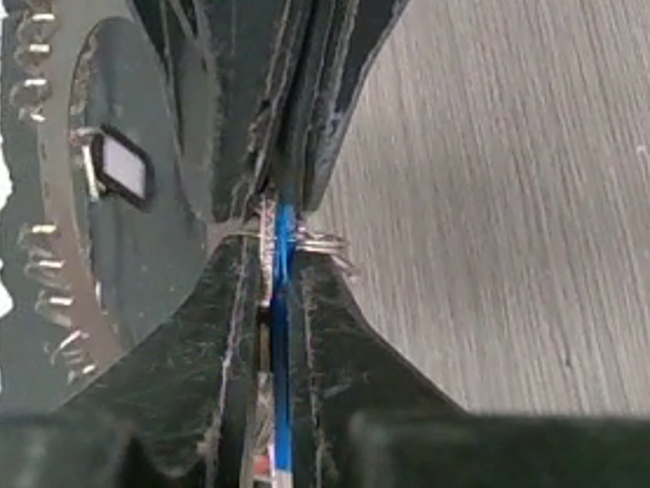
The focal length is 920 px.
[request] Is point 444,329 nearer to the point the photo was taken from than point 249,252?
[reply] no
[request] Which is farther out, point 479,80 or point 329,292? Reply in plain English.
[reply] Point 479,80 lies farther out.
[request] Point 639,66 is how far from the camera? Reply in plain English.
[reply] Estimated at 0.410 m.
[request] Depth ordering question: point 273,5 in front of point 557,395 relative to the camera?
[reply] yes
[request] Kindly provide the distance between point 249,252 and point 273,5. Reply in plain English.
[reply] 0.035 m
